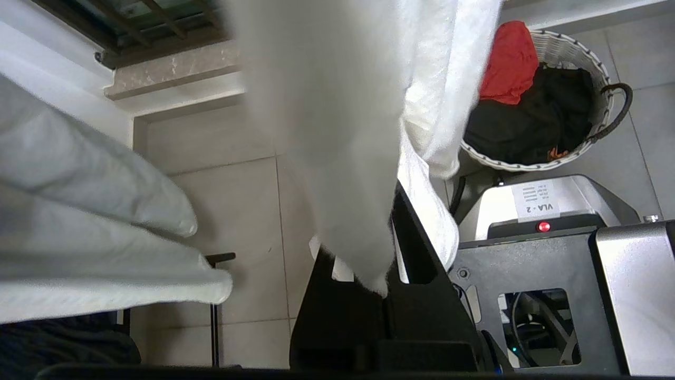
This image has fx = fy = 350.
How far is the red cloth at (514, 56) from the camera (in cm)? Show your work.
Real span ~ 20.1 cm
Edge pixels: (502, 102), (524, 23)
Span in pixels = sqrt((524 - 502)**2 + (102 - 23)**2) = 82 px
Depth = focal length * real span / span in pixels = 350 * 20.1 / 82 = 85.8 cm
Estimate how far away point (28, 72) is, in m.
0.993
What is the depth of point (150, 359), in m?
1.286
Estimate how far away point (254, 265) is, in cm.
126.4
